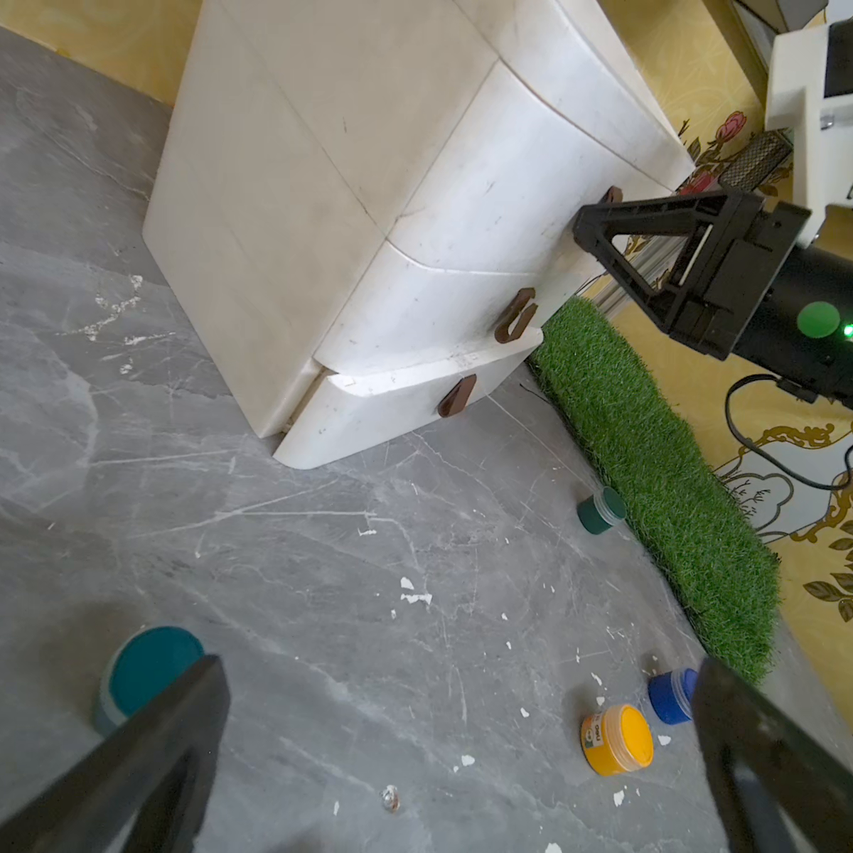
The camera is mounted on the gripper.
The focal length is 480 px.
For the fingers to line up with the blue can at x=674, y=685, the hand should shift 17 centimetres to the right.
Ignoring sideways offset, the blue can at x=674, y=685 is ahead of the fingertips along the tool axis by 18 centimetres.
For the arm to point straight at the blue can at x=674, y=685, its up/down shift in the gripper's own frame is 26 centimetres down.
